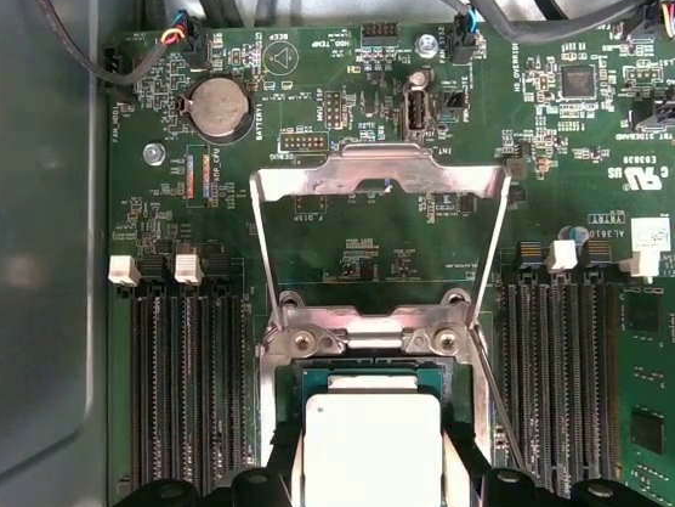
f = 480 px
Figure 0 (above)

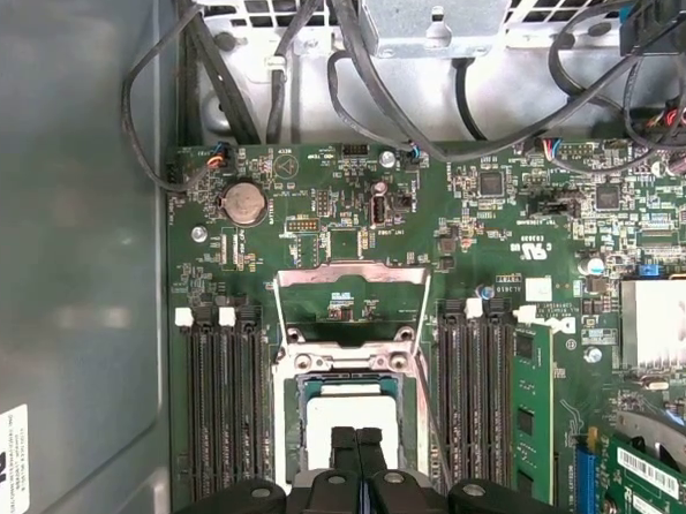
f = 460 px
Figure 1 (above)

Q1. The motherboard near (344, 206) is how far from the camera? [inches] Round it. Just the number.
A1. 9

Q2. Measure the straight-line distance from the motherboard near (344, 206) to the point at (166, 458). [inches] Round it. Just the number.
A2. 6

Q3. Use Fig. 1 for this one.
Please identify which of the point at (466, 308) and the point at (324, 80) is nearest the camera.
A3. point at (466, 308)

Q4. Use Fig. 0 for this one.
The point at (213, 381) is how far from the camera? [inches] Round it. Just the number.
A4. 6

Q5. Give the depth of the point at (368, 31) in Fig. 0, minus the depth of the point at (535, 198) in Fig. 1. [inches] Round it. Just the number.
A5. -3

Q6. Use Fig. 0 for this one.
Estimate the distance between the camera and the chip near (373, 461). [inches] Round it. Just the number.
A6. 6

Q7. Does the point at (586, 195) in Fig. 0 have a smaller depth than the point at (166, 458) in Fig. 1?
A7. Yes

